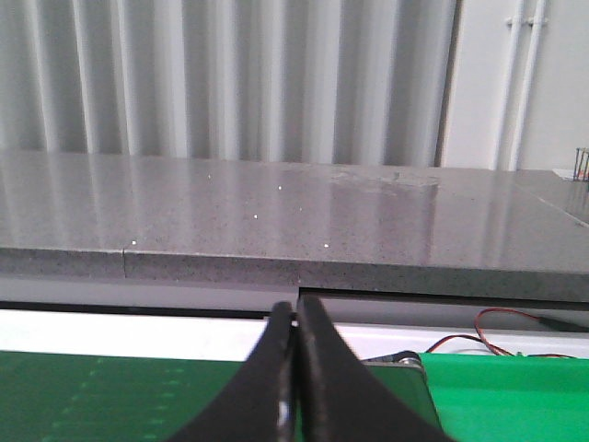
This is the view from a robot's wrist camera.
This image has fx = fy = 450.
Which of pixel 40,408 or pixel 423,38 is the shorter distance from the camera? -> pixel 40,408
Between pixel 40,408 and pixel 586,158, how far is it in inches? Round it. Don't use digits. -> forty-seven inches
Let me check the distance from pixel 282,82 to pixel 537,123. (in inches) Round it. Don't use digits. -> twenty-five inches
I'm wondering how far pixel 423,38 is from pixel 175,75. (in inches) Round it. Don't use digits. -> twenty-three inches
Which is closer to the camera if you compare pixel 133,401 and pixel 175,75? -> pixel 133,401
